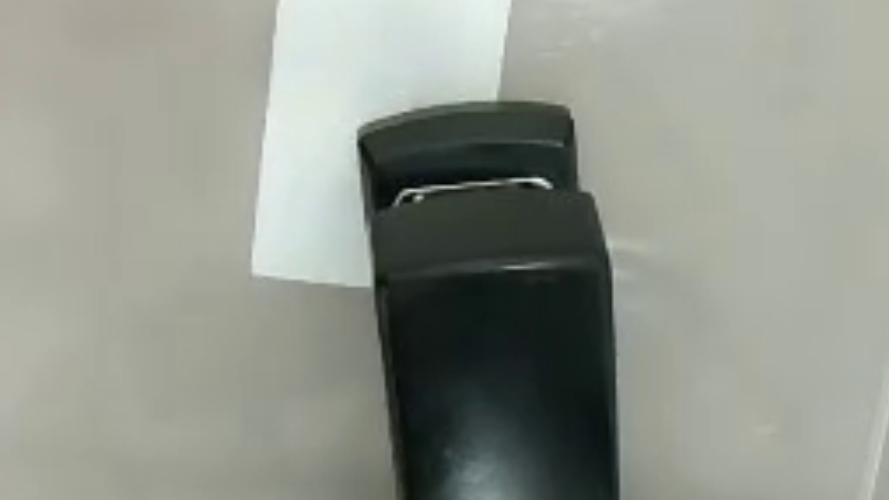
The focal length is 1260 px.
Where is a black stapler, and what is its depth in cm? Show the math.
Position in the image: (488, 494)
Edge pixels: (400, 497), (616, 472)
Size in pixels = √((616 - 400)² + (497 - 472)²) = 217 px
Physical size ≈ 2.7 cm
Distance from the camera = focal length × physical size / size in pixels = 1260 × 2.7 / 217 = 15.7 cm
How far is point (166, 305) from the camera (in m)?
0.200
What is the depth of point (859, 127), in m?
0.201
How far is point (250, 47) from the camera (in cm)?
18.9
